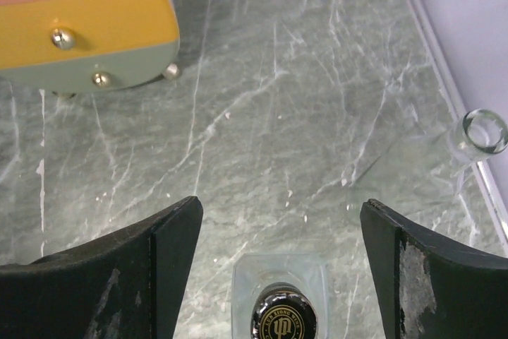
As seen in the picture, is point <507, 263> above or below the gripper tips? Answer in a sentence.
In the picture, point <507, 263> is below the gripper tips.

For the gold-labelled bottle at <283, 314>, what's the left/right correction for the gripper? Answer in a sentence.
The horizontal offset in the image from the tool tip to the gold-labelled bottle at <283, 314> is 0.2 centimetres to the right.

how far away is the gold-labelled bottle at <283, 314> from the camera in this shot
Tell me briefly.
The gold-labelled bottle at <283, 314> sits 12.7 centimetres from the camera.

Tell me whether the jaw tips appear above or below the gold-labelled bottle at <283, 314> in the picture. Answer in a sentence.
In the picture, the jaw tips are above the gold-labelled bottle at <283, 314>.

